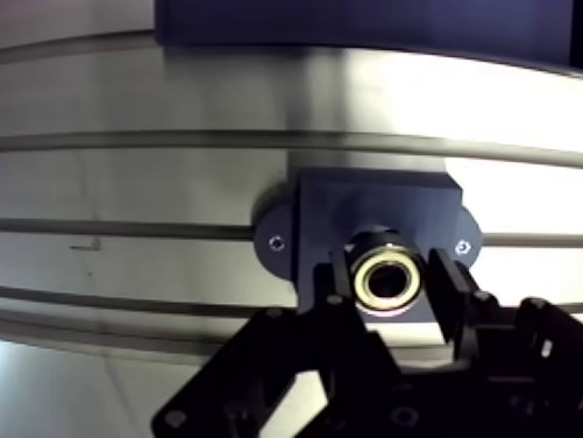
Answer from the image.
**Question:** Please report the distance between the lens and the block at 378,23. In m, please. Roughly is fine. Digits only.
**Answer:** 0.18

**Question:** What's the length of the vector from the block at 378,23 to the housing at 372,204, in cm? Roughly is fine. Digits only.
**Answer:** 8

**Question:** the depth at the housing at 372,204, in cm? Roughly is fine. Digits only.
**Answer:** 20

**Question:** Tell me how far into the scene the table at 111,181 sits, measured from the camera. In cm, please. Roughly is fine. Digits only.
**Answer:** 22

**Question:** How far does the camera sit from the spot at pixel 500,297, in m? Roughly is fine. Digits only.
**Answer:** 0.24

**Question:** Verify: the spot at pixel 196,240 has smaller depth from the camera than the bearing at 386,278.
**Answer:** no

